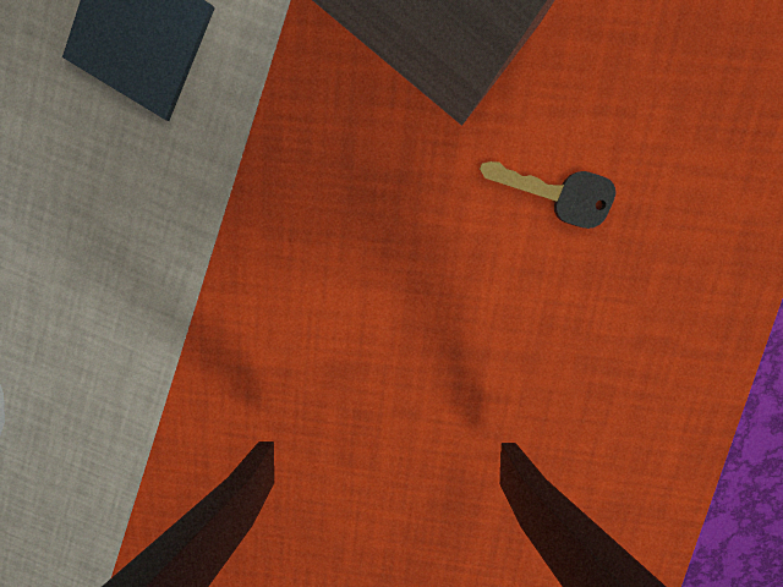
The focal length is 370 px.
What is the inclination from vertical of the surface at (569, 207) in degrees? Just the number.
90
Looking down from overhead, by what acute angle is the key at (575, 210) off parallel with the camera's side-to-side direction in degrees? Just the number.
18
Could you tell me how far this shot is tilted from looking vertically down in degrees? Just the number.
13
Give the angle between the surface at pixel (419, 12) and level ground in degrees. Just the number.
60
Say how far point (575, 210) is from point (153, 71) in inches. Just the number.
7.0
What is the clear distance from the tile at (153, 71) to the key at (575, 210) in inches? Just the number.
4.7
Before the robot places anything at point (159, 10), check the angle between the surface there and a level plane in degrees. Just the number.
0
